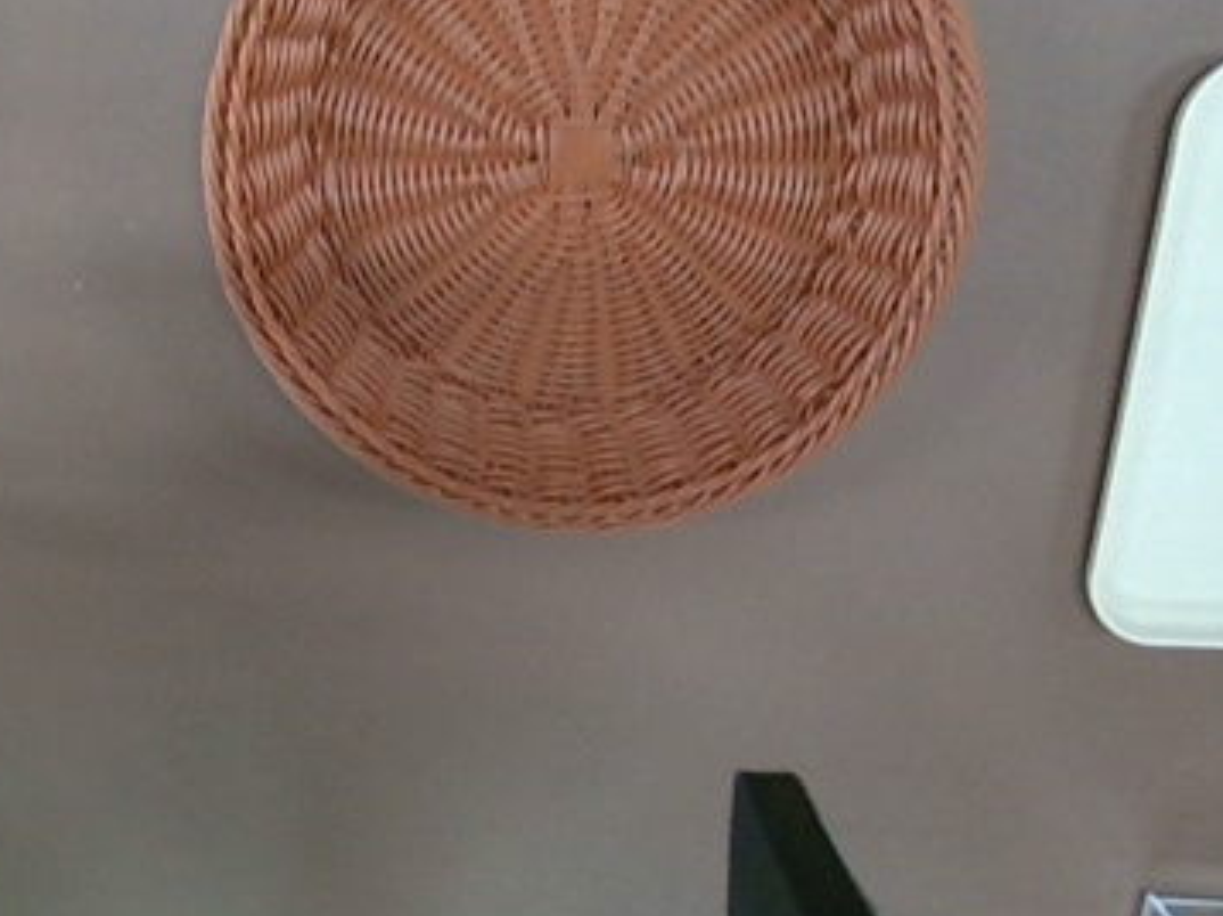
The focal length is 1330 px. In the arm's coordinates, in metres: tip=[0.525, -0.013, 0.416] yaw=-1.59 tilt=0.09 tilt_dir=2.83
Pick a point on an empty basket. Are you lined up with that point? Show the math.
Empty basket: pixel (589, 138)
Going straight down, the gripper lands at: (439, 252)
Gap right in the picture ~ 0.062 m
Gap up in the picture ~ 0.046 m
Picture right, in the arm's axes = (cos(yaw), sin(yaw)) = (cos(-1.59), sin(-1.59)) = (-0.019, -1.000)
Picture up, in the arm's axes = (-sin(yaw), cos(yaw)) = (1.000, -0.019)
Move = gap right * picture right + gap up * picture up = 0.062 * (-0.019, -1.000) + 0.046 * (1.000, -0.019) = (0.045, -0.063) m
New position = tip + move = (0.525, -0.013) + (0.045, -0.063) = (0.570, -0.076) m
Distance to move = sqrt(0.045**2 + (-0.063)**2) = 0.077 m
Lined up (within 0.02 m)? 0.077 >= 0.02, so no
